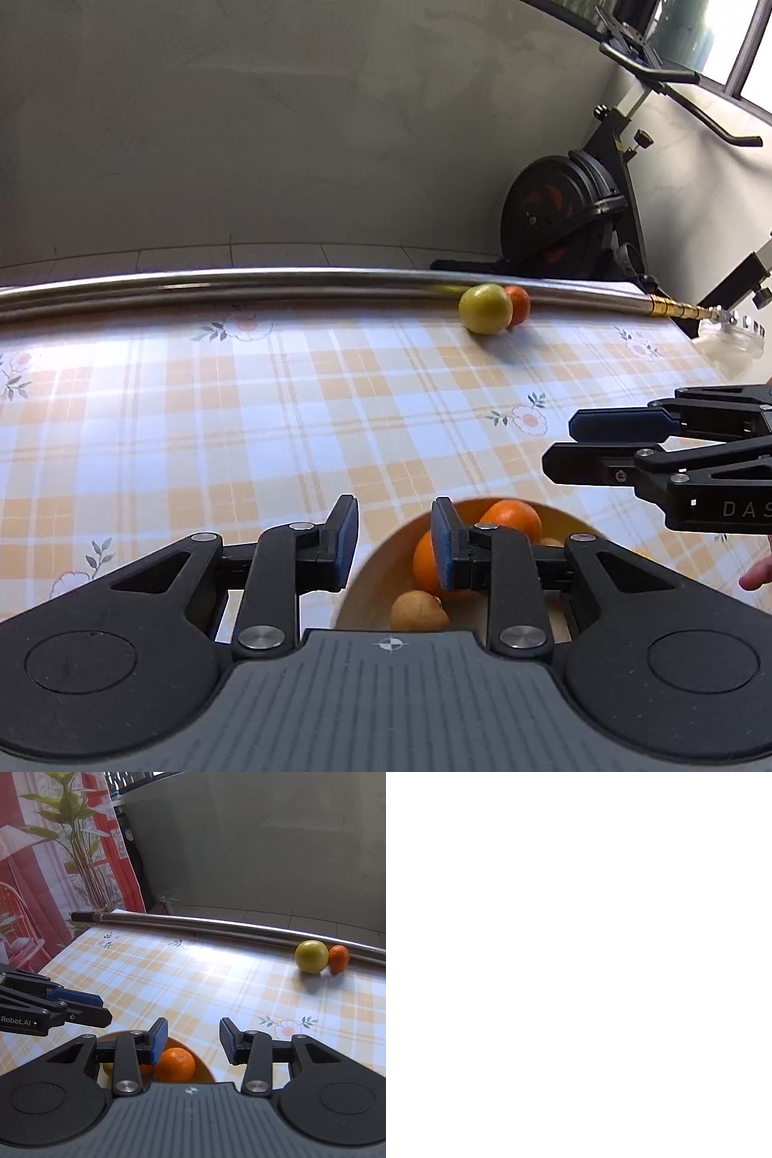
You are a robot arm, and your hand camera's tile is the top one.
**Depth reading at the spot at pixel (154, 318)? Measure in millimetres. No need to be exact. Format: JSON**
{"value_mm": 309}

**What depth does the camera see the yellow-green fruit at (485, 309) at? Measure in millimetres. No need to be exact. Format: JSON**
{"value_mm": 367}

**The metal rod at (163, 294) and the table at (163, 446): which of them is farther from the lens? Format: JSON**
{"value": "metal rod"}

**Camera-to-spot at pixel (89, 211) range? Measure in millimetres. No need to be exact. Format: JSON**
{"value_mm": 1026}

**What's the z-distance of the spot at pixel (682, 247) from the camera? Measure in millimetres. No need to be exact. Format: JSON**
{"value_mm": 1069}

**Less than 100 mm between the lens and the bowl at (386, 558)? Format: JSON**
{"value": false}

**Kindly provide the distance between the table at (163, 446) and the small brown fruit at (418, 612). Measure in millimetres. No need to be exact. Format: JSON**
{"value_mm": 169}

**How far is the small brown fruit at (418, 612) from where the picture was taken? Measure in millimetres. No need to be exact. Format: JSON**
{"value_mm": 178}

